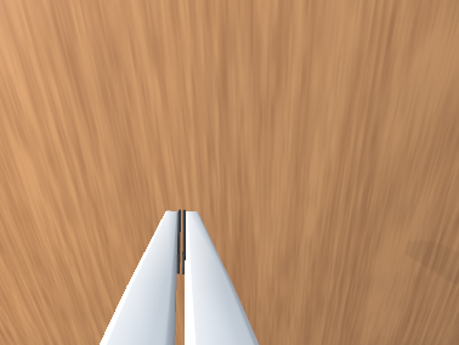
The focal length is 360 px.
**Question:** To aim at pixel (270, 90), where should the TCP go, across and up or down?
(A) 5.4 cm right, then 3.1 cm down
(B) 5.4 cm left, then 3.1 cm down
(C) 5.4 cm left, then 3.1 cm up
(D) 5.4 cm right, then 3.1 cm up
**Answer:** D

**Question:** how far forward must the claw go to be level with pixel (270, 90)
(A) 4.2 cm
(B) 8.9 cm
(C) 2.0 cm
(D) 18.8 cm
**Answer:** B

